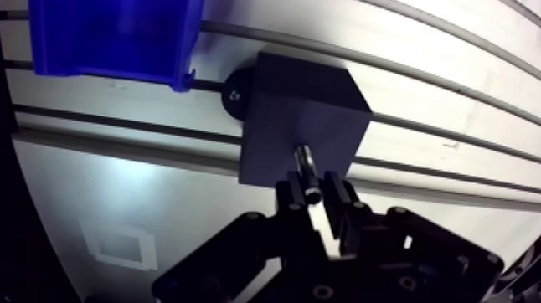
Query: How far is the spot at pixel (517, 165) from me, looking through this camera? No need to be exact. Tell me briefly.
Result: Estimated at 32 cm.
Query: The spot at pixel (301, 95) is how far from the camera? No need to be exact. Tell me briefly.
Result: 19 cm from the camera.
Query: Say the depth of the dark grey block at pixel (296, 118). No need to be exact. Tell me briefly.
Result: Depth: 20 cm.
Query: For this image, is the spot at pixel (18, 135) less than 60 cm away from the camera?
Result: Yes
